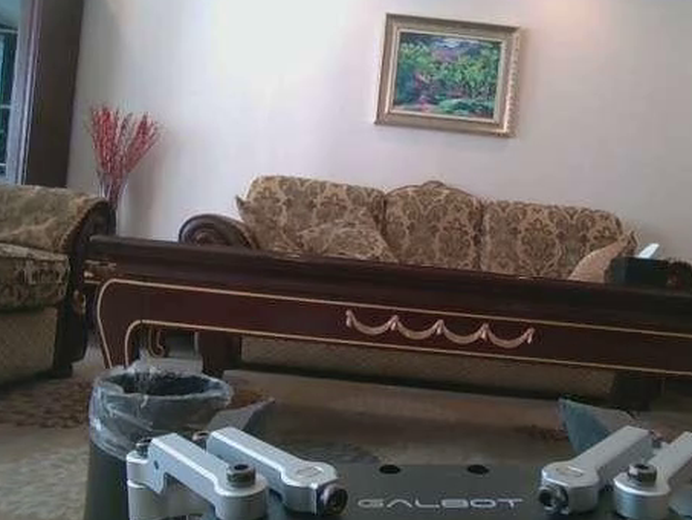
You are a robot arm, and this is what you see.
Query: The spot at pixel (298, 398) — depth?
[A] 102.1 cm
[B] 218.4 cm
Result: [B] 218.4 cm
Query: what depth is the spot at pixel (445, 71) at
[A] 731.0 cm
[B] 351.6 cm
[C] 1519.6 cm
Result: [B] 351.6 cm
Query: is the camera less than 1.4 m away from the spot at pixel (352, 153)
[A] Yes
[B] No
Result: [B] No
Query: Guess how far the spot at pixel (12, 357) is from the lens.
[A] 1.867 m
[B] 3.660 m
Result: [A] 1.867 m
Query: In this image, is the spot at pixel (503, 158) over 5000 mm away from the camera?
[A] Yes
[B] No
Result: [B] No
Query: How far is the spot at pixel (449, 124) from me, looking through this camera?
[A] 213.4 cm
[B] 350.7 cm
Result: [B] 350.7 cm
